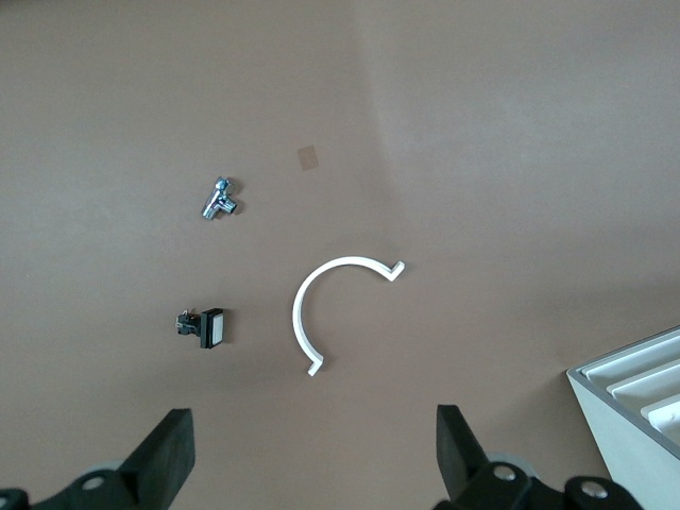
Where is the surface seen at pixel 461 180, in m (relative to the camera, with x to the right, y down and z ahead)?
(0.158, -0.106, 0.550)

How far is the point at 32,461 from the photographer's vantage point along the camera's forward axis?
62.4 cm

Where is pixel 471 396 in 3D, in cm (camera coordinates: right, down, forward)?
(18.1, 19.4, 58.1)

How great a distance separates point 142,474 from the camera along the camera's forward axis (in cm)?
11.4

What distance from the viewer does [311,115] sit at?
21.66 inches

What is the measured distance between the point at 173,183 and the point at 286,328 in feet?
0.841

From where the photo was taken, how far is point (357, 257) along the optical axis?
560 mm

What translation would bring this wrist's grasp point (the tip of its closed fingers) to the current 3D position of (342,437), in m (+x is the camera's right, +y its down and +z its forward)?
(0.009, 0.196, 0.432)

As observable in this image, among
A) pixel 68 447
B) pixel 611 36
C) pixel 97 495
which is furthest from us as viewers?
pixel 68 447

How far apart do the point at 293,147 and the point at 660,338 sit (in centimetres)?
55.5

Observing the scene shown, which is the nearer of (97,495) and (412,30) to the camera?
(97,495)

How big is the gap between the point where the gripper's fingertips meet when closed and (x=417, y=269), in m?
0.419

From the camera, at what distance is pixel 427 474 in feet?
1.955

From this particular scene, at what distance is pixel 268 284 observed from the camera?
578 millimetres

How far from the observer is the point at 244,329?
58.7 centimetres

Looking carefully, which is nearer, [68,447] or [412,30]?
[412,30]

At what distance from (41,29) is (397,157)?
51.2 cm

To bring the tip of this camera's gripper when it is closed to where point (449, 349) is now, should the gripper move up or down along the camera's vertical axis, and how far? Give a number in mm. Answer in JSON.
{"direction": "down", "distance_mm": 63}

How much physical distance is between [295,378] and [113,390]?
0.903 feet

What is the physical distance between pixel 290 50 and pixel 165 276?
356 millimetres

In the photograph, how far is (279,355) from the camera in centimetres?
58.8

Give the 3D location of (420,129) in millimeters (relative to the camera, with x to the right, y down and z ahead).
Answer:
(102, -173, 545)

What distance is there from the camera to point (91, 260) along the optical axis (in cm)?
58.7

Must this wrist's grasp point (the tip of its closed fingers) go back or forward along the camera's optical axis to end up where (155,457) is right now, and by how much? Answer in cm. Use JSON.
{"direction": "back", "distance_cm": 4.5}

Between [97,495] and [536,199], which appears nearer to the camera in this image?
[97,495]

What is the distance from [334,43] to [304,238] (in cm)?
26.1

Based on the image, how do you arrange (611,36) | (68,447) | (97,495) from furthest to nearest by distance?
(68,447) > (611,36) > (97,495)
